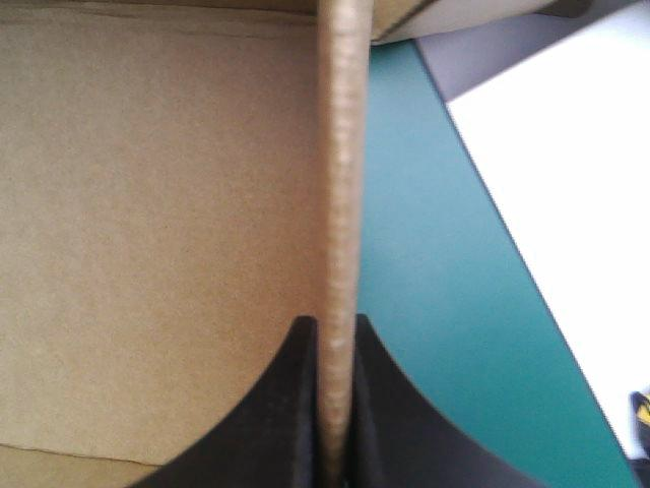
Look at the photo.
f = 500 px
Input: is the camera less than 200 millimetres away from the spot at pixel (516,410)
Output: No.
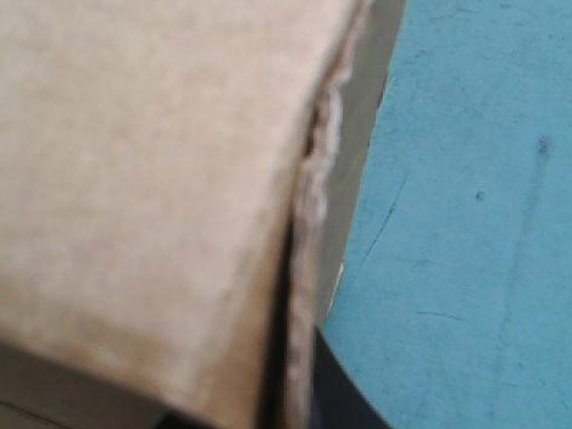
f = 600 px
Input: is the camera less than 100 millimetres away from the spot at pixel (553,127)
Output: No.
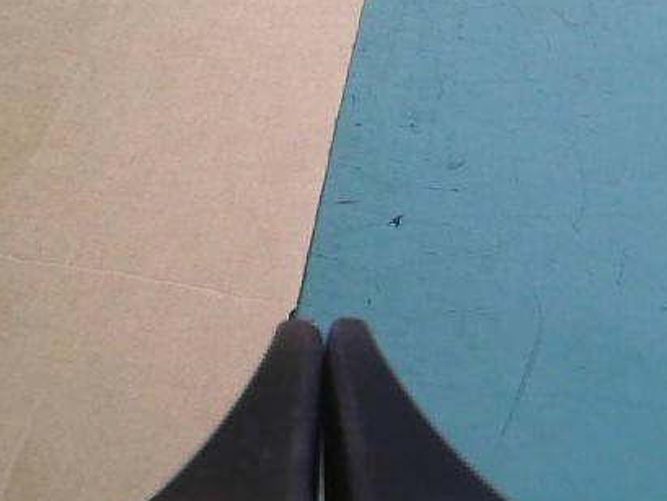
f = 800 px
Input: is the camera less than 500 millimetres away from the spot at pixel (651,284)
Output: Yes.
